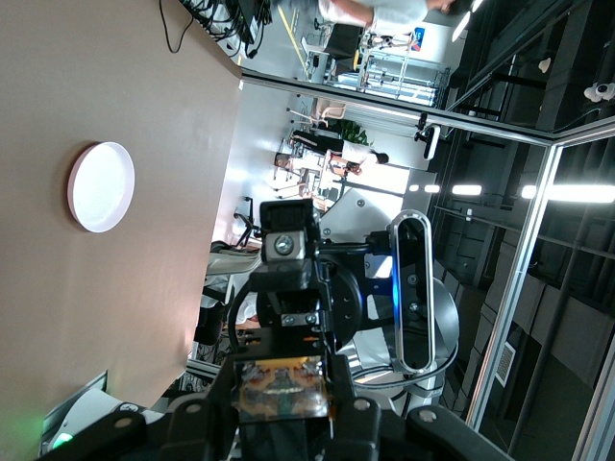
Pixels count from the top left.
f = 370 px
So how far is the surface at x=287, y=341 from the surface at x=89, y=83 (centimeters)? Best guess: 74.1 centimeters.
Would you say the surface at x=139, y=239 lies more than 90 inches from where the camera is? No.
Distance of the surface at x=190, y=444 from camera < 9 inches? Yes.
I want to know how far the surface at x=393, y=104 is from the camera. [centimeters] Around 148.2 centimeters.
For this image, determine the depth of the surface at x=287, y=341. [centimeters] About 14.2 centimeters from the camera.
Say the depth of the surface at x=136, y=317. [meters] Maybe 1.060 meters.
